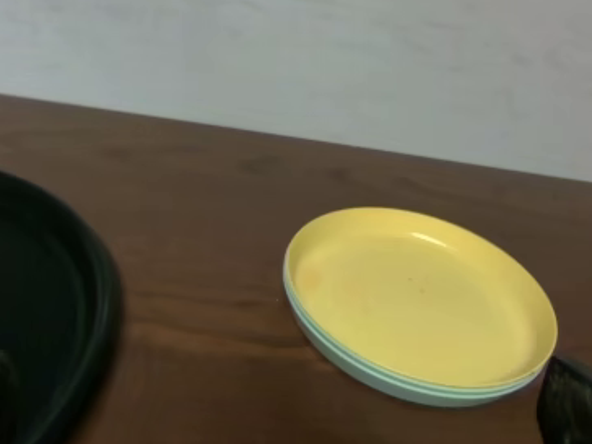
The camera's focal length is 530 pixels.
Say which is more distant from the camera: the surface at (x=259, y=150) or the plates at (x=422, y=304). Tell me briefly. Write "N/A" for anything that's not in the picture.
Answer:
That would be the surface at (x=259, y=150).
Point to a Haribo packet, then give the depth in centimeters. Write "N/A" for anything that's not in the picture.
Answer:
N/A
